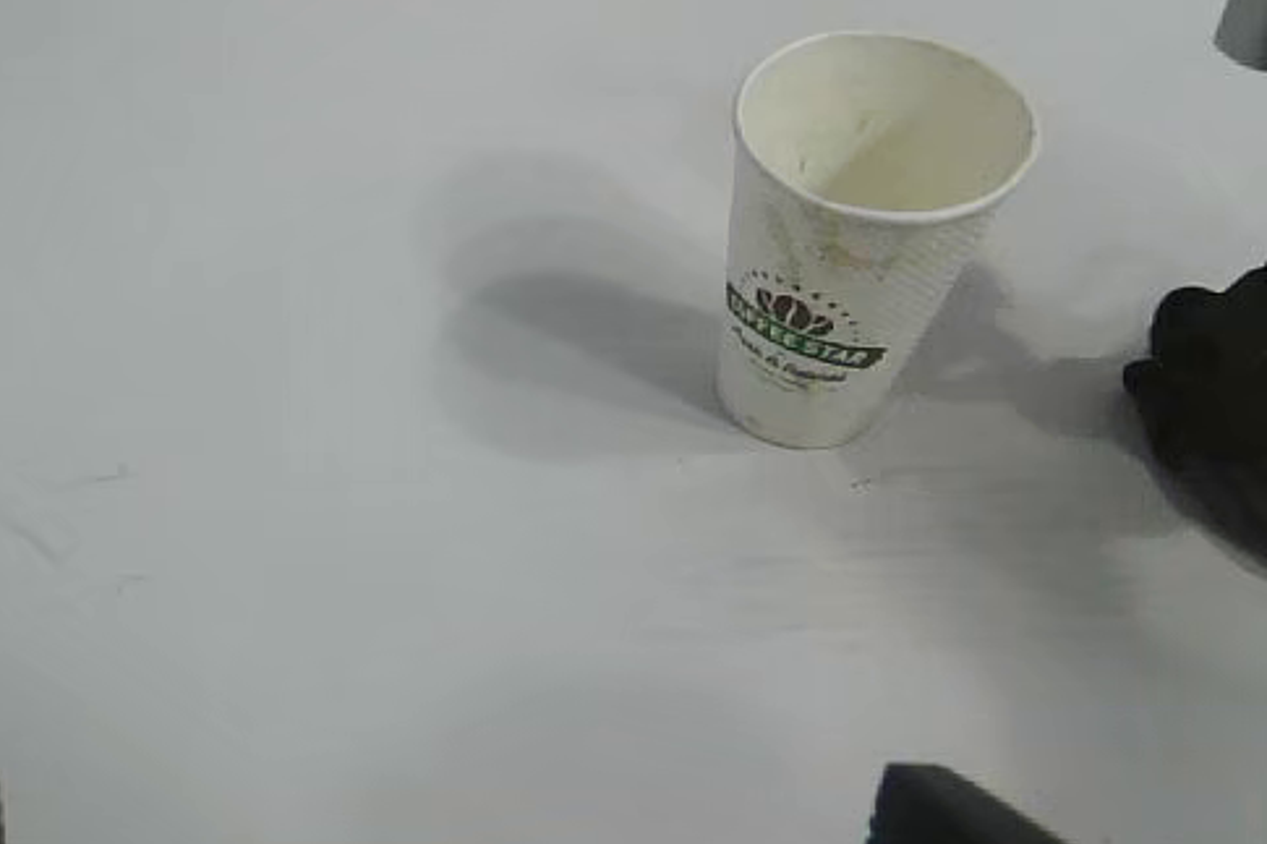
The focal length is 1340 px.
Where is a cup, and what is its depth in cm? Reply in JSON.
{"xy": [886, 147], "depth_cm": 42.1}
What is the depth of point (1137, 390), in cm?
47.0
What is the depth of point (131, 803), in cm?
38.9
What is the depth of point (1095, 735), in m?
0.394
